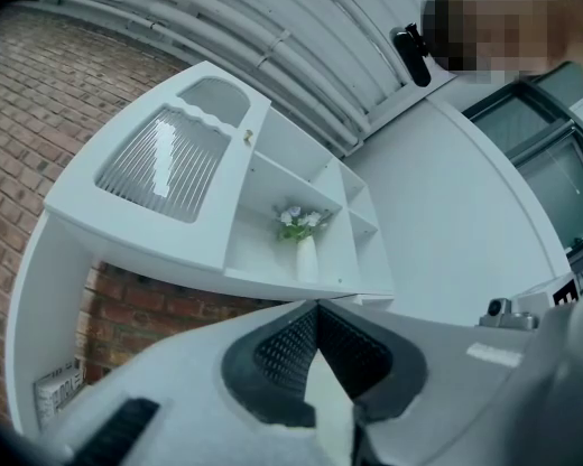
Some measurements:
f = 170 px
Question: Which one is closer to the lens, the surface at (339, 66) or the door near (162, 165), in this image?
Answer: the door near (162, 165)

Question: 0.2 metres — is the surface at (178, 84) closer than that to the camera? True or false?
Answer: false

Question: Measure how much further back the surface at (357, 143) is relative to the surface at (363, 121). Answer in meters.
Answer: around 0.196 metres

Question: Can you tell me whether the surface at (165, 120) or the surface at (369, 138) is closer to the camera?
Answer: the surface at (165, 120)

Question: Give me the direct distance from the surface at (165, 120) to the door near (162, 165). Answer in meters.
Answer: around 0.131 metres

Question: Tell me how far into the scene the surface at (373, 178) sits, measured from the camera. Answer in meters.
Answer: around 1.286 metres

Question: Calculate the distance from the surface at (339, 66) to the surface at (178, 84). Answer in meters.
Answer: around 1.453 metres

